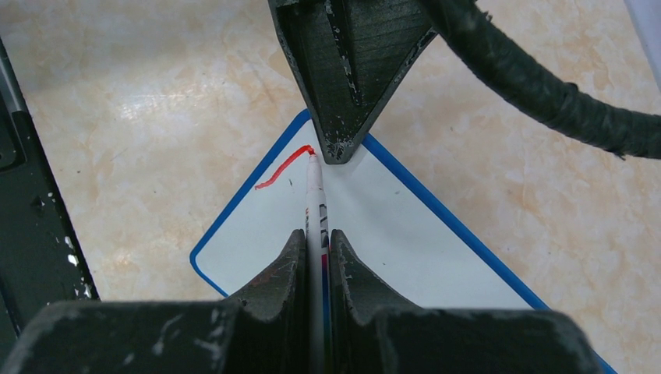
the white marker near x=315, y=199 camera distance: 15.5 centimetres
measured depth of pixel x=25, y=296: 29.6 centimetres
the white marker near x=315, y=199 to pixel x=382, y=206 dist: 5.5 centimetres
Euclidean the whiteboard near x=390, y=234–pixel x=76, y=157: 30.3 centimetres
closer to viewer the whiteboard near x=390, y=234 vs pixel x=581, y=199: the whiteboard near x=390, y=234
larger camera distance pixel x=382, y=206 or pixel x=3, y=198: pixel x=3, y=198
